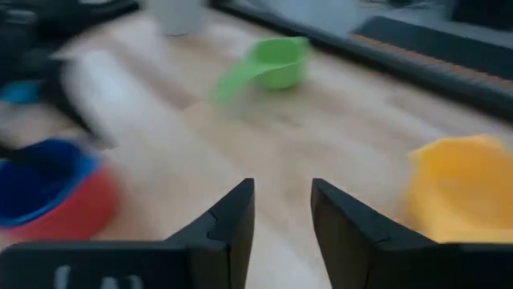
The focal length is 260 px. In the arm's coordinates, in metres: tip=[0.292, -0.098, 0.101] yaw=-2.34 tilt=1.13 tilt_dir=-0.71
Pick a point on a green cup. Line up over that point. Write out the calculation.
Green cup: pixel (287, 50)
Spot straight below the gripper: (293, 277)
Gap right in the image ~ 0.015 m, ignoring height (the point only appears left of the landing spot because of the viewpoint)
Gap up in the image ~ 0.269 m
Image right, in the arm's axes = (cos(yaw), sin(yaw)) = (cos(-2.34), sin(-2.34)) = (-0.696, -0.718)
Image up, in the arm's axes = (-sin(yaw), cos(yaw)) = (0.718, -0.696)
Move = gap right * image right + gap up * image up = 0.015 * (-0.696, -0.718) + 0.269 * (0.718, -0.696) = (0.183, -0.198) m
Target = tip + move = (0.292, -0.098) + (0.183, -0.198) = (0.475, -0.296) m
Distance to move = sqrt(0.183**2 + (-0.198)**2) = 0.270 m
Already lined up (within 0.02 m)? 0.270 >= 0.02, so no
